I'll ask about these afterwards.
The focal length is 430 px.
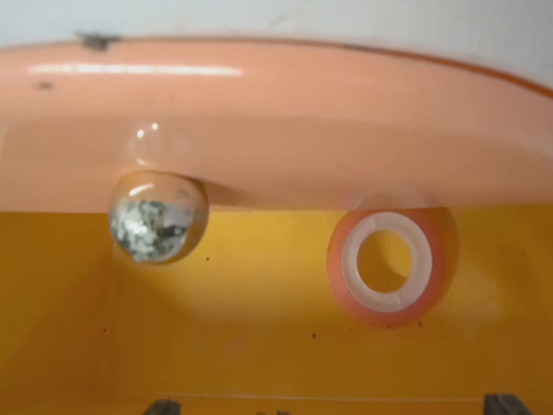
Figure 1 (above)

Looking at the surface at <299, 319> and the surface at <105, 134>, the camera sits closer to the surface at <105, 134>.
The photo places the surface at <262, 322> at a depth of 22.2 centimetres.
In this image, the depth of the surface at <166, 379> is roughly 23.2 centimetres.
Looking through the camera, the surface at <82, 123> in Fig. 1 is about 6.6 centimetres away.
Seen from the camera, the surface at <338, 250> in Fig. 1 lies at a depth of 19.5 centimetres.
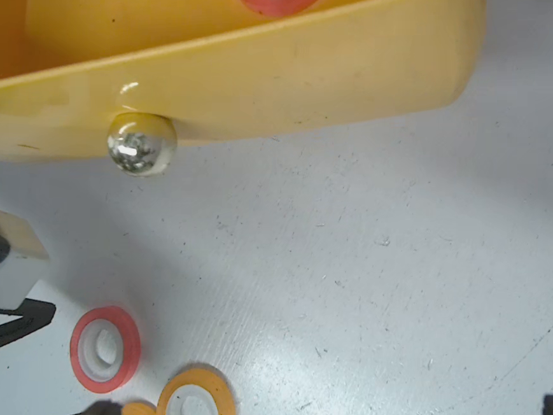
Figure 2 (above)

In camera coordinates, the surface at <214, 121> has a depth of 15.7 centimetres.
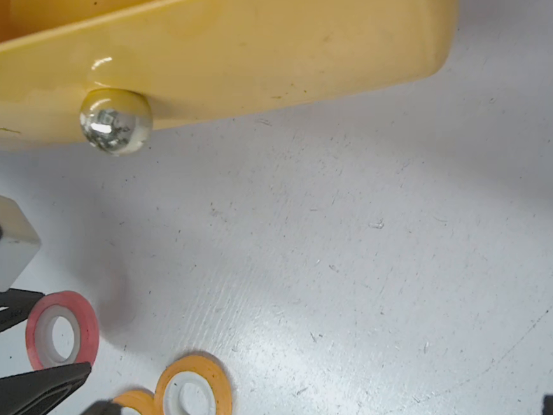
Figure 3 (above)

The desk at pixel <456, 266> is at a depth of 23.4 centimetres.
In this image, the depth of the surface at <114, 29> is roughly 10.5 centimetres.
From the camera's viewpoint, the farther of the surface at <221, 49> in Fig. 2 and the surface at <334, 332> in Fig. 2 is the surface at <334, 332> in Fig. 2.
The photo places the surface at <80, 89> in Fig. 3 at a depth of 14.1 centimetres.
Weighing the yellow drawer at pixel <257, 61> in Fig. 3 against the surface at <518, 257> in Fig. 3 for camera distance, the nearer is the yellow drawer at pixel <257, 61> in Fig. 3.
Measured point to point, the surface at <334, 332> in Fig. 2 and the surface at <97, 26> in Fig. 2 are 20.5 centimetres apart.
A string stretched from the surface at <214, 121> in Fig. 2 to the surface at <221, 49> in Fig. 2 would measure 5.3 centimetres.
